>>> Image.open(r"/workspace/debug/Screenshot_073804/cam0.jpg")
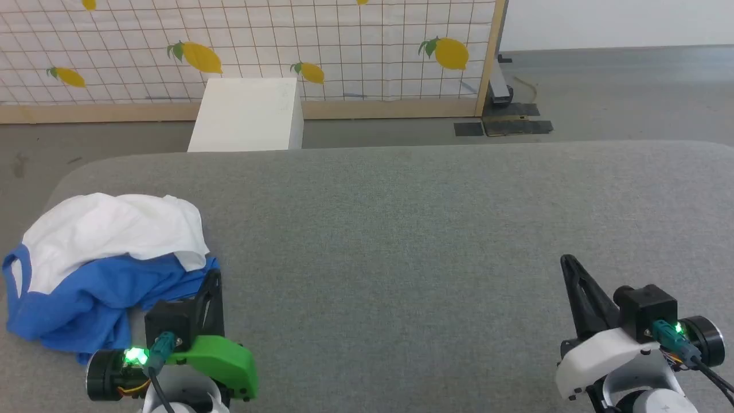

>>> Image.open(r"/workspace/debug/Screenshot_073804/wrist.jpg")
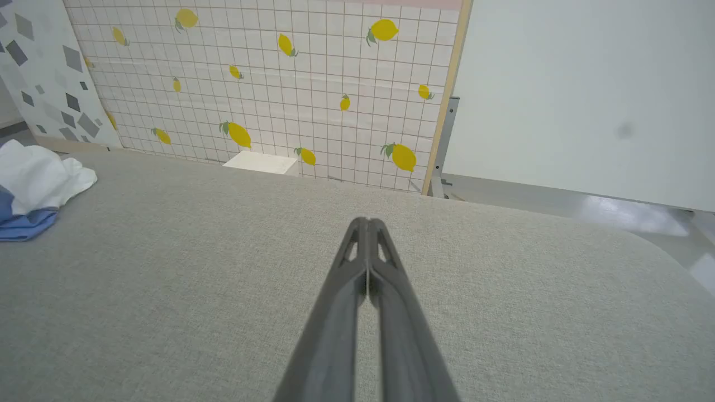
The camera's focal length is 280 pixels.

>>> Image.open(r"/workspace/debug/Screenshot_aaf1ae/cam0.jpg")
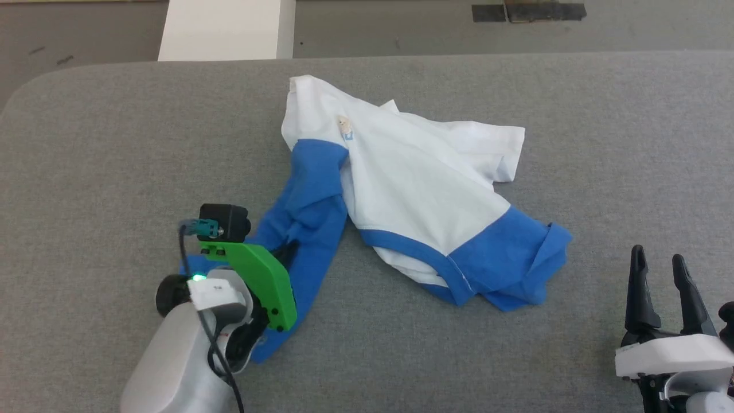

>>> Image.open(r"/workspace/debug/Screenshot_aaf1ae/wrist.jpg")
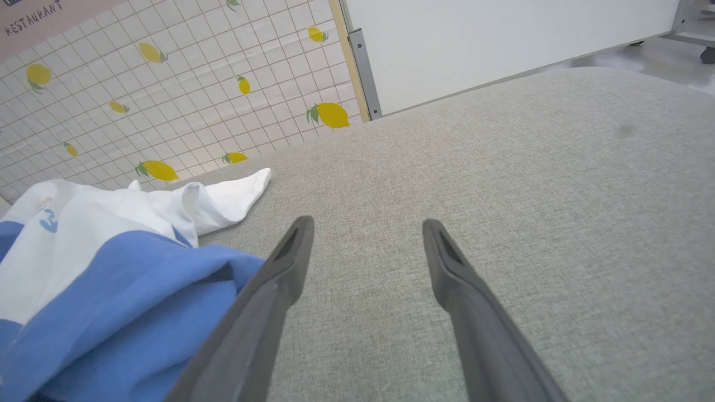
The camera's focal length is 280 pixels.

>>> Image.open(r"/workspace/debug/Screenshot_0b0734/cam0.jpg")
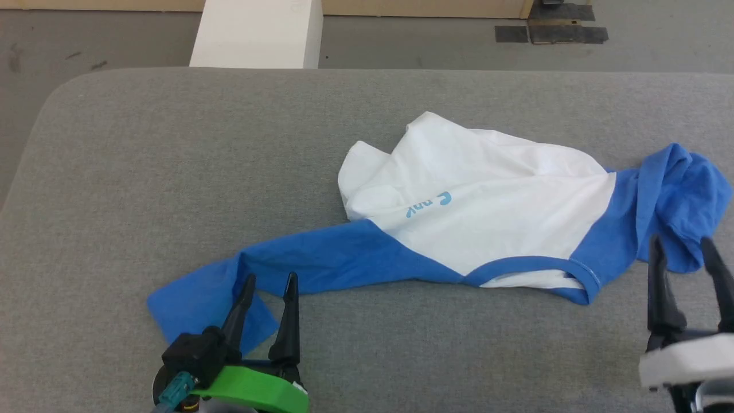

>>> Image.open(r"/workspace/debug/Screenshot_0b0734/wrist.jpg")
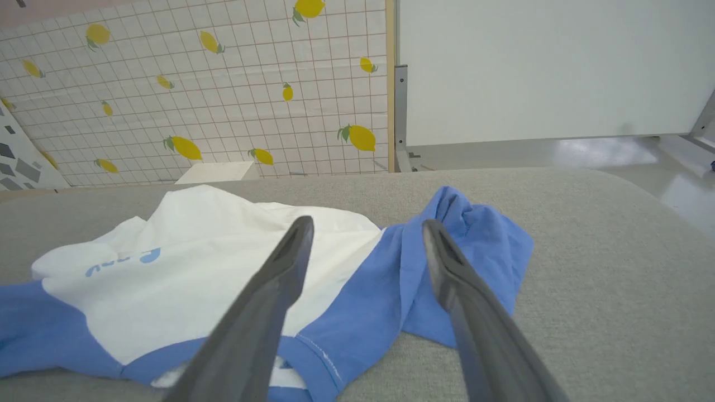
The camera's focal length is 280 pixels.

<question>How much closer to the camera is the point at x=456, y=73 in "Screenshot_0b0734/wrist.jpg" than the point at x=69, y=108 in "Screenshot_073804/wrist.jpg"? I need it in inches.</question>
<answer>6.6</answer>
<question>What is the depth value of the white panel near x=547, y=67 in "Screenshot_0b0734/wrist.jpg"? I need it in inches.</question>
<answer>34.9</answer>
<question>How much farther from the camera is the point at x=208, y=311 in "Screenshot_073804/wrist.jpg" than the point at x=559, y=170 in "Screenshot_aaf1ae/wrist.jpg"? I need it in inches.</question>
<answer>1.8</answer>
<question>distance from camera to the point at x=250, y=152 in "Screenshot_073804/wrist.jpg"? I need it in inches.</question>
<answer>39.9</answer>
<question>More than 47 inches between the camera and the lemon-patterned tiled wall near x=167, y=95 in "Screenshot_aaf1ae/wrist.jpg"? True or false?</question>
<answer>False</answer>
